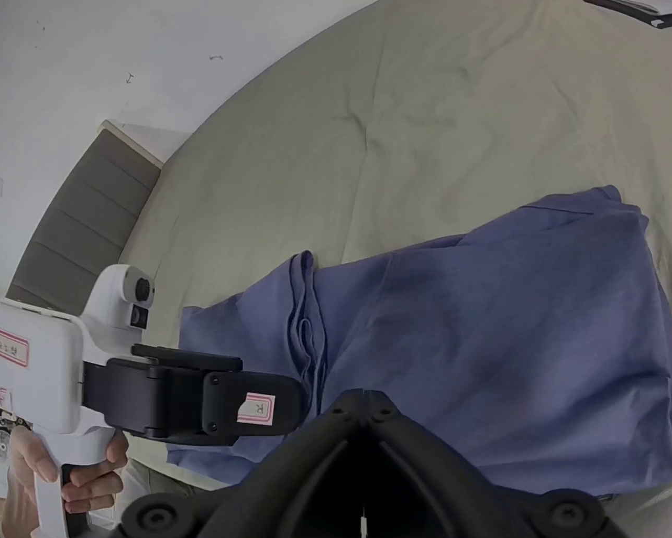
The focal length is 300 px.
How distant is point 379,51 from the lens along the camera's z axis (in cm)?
44.3

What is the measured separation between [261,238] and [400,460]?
1.058 ft

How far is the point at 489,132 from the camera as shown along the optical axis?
23.0cm

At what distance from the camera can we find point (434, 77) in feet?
1.029

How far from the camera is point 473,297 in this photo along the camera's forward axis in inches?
6.89

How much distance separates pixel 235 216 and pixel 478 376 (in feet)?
1.264

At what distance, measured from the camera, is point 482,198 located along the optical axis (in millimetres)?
209

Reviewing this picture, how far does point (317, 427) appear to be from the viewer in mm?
74

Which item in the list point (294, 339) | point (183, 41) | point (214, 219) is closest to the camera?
point (294, 339)

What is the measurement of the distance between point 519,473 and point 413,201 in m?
0.217

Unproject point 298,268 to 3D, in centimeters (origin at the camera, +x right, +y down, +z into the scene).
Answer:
(-3.3, -0.1, 25.9)

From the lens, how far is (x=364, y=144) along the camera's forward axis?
12.75 inches

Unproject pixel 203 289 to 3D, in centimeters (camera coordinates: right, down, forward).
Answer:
(-18.4, 2.8, 39.0)

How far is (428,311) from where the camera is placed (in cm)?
18.6

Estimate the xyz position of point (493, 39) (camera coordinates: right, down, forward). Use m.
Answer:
(0.210, -0.321, 0.292)

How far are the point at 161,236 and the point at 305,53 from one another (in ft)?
2.097

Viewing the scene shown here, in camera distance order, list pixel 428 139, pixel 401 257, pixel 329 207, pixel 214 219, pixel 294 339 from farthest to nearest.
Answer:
pixel 214 219
pixel 329 207
pixel 428 139
pixel 294 339
pixel 401 257

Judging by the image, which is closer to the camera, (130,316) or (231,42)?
(130,316)

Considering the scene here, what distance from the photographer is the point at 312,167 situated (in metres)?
0.362

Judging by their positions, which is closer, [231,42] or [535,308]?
[535,308]

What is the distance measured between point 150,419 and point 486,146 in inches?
12.03

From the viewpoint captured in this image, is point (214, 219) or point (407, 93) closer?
point (407, 93)

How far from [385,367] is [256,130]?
55.5 centimetres
